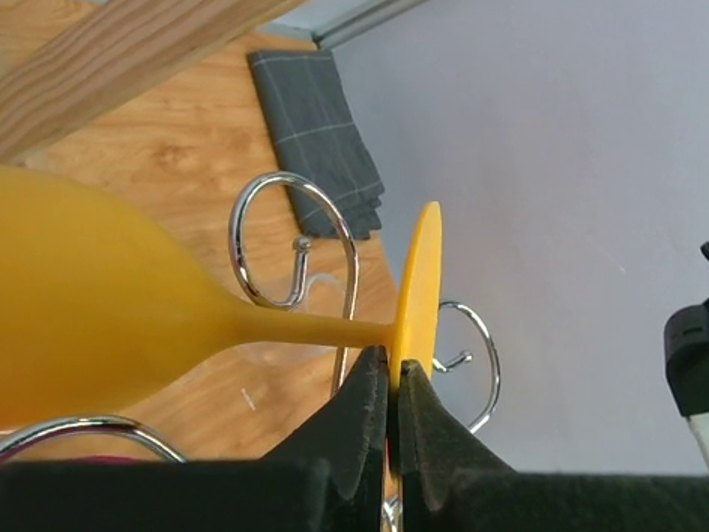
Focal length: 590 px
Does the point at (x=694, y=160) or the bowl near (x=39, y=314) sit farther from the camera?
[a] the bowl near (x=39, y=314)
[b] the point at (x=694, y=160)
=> b
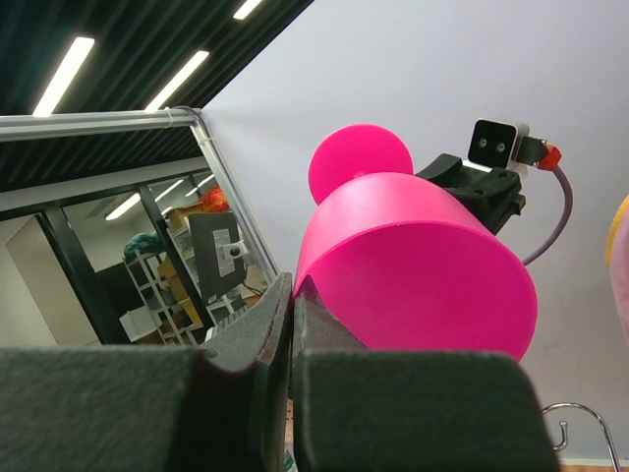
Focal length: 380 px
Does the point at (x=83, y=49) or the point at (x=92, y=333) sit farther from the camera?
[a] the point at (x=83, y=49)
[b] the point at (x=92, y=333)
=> b
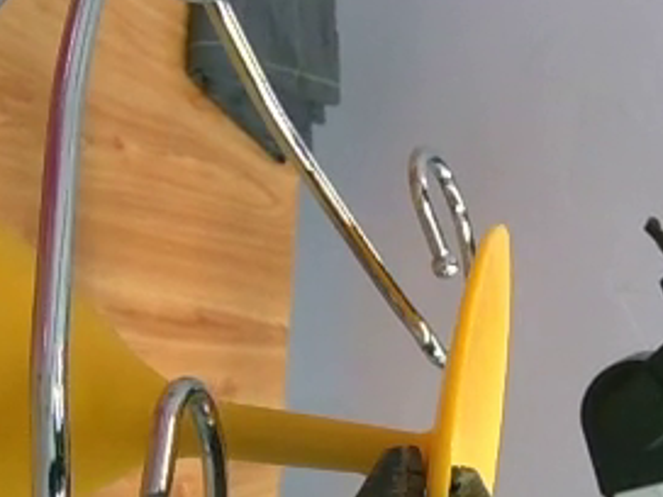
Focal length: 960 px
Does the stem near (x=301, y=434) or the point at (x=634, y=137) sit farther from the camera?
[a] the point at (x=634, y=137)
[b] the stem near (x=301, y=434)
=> a
